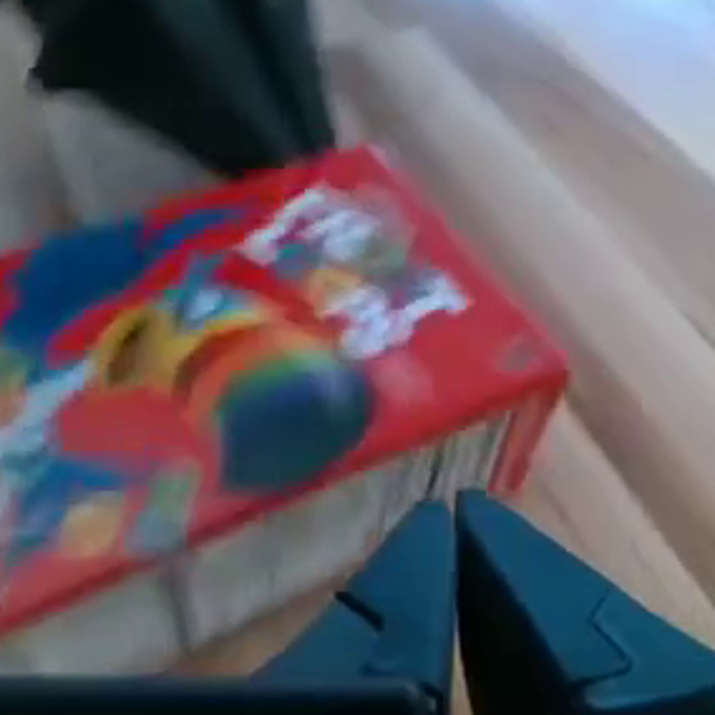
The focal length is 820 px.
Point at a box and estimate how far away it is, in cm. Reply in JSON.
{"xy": [132, 419], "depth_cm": 13.0}
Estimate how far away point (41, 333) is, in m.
0.140
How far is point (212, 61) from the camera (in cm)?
18.2
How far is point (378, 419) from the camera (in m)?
0.134
